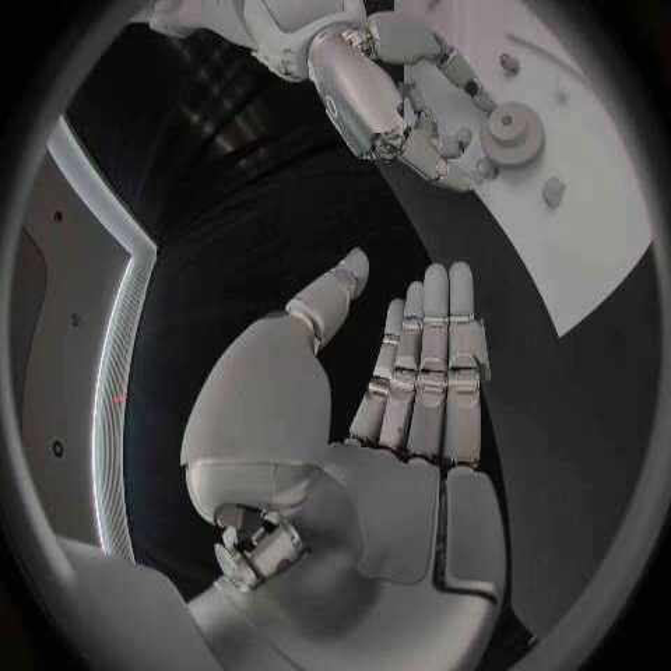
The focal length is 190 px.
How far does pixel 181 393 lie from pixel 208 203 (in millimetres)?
1302

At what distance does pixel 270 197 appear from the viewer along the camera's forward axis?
111.6cm

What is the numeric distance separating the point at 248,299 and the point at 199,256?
65.8 cm

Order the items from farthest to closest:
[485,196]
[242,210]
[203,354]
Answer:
[242,210], [203,354], [485,196]

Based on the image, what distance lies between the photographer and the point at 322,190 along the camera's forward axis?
3.360 feet

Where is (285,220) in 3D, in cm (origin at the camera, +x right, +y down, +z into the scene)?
(-28.7, -53.5, 99.9)

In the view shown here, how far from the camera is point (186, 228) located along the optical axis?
131.2cm

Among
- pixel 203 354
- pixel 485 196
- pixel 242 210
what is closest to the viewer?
pixel 485 196

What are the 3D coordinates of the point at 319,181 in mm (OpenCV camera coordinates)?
(-107, -793, 1065)

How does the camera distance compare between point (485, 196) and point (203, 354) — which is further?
point (203, 354)

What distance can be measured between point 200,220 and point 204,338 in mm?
1020

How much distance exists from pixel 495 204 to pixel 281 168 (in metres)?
1.544

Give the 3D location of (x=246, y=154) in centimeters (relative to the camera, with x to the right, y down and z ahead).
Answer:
(-70.8, -115.8, 116.2)

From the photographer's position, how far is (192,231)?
1.260 metres

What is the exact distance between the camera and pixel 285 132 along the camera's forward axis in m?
1.117

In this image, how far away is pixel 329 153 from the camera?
1.177 meters

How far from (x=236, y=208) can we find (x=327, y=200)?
28.02 inches

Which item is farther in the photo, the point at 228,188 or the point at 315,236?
the point at 228,188

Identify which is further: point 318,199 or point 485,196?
point 318,199

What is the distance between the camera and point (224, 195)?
129.1cm

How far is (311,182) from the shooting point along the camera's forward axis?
107.9cm

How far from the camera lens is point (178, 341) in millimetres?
909

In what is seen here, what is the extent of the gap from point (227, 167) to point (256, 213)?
60.3 centimetres
